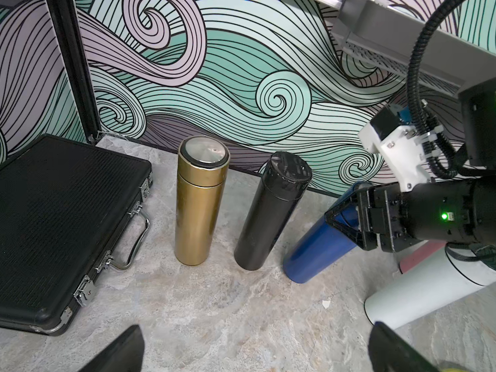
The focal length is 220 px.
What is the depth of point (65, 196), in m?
0.36
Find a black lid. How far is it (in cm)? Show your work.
Location: (288, 170)
Endpoints: (266, 164), (306, 187)
Apparent size = √((306 - 266)² + (187 - 164)²) = 46 px
Real size ≈ 5.9 cm
Distance = focal length · real size / apparent size = 220 · 5.9 / 46 = 28.2 cm
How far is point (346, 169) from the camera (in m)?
0.66
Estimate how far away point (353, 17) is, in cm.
32.8
